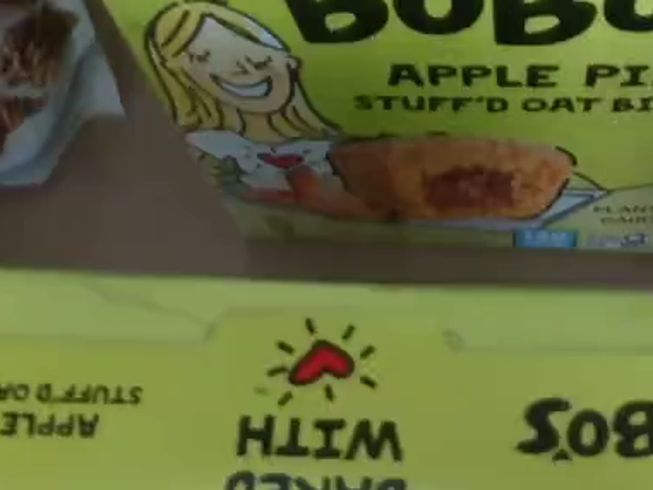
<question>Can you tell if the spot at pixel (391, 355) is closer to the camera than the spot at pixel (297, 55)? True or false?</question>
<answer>True.</answer>
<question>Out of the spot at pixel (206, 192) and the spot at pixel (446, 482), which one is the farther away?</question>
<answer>That would be the spot at pixel (206, 192).</answer>
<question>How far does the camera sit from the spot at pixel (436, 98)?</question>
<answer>Depth: 242 mm.</answer>
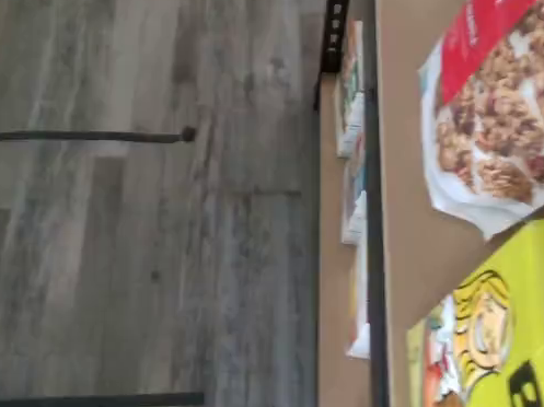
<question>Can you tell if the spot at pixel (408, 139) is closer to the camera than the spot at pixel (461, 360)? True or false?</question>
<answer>False.</answer>
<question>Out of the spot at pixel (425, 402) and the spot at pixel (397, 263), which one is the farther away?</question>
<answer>That would be the spot at pixel (397, 263).</answer>
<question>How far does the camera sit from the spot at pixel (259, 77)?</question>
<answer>Depth: 1294 mm.</answer>
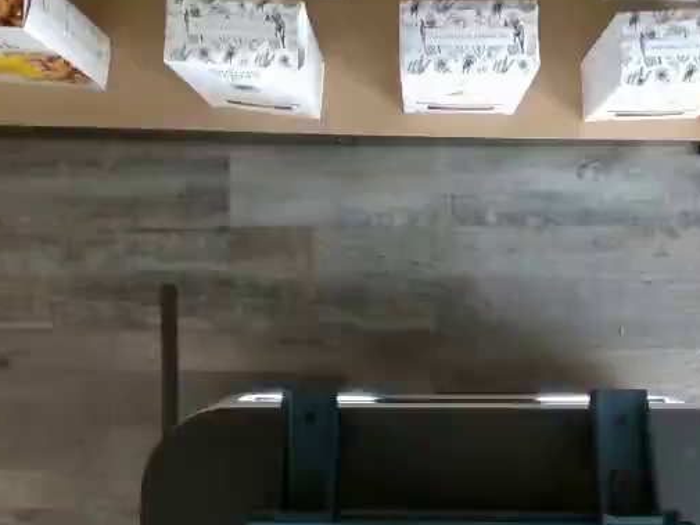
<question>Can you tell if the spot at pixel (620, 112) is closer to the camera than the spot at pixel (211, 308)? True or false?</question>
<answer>True.</answer>
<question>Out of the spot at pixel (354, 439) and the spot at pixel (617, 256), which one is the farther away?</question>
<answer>That would be the spot at pixel (617, 256).</answer>
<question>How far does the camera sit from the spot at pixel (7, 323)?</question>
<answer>Depth: 1037 mm.</answer>
